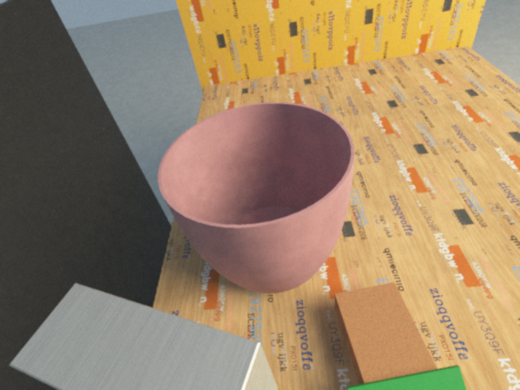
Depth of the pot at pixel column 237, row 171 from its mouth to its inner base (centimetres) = 18.3 cm
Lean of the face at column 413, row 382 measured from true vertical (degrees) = 56 deg
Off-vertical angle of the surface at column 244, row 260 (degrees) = 4 deg
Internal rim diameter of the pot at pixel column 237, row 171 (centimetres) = 22.6 cm
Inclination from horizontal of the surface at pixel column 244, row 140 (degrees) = 86 deg
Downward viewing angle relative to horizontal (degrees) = 44 deg
